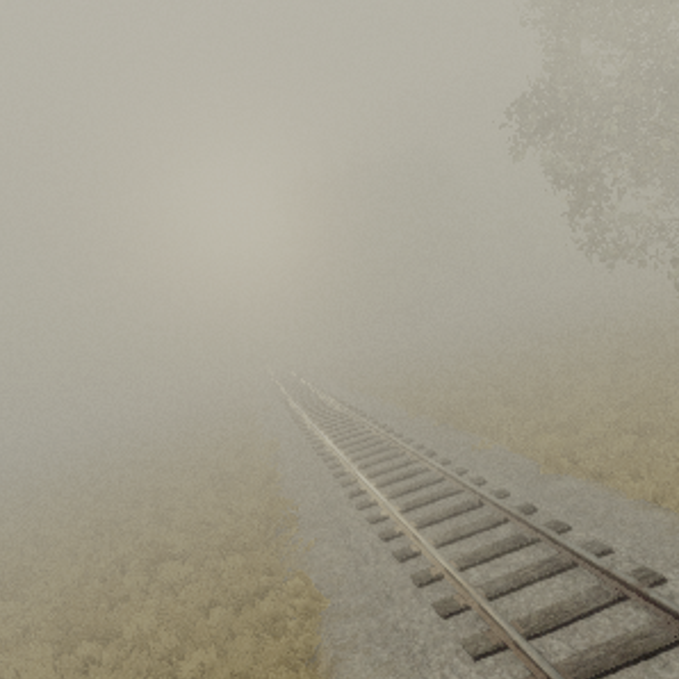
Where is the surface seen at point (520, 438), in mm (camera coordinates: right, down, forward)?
(4766, 2599, 18721)

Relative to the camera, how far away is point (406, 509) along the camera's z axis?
1420 centimetres

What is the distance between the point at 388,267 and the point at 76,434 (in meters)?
32.1

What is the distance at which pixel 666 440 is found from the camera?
48.9ft

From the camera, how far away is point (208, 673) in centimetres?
1081

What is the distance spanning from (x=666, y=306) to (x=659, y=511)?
2777 cm

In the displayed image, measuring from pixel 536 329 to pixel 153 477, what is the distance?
72.4 feet

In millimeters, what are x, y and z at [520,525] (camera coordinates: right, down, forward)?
(2900, 2955, 11400)

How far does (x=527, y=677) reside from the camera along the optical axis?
7290 millimetres

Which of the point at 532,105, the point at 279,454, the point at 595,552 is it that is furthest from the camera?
the point at 279,454

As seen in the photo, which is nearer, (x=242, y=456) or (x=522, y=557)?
(x=522, y=557)

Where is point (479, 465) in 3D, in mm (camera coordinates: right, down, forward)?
(3161, 2830, 16065)

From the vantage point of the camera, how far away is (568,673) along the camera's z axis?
7.13 meters

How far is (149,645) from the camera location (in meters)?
12.3

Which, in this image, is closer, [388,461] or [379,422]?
[388,461]

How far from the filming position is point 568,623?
8125 millimetres

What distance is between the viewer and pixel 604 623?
7927 mm

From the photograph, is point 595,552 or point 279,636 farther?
point 279,636

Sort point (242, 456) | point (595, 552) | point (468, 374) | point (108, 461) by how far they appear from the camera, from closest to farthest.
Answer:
point (595, 552), point (242, 456), point (468, 374), point (108, 461)
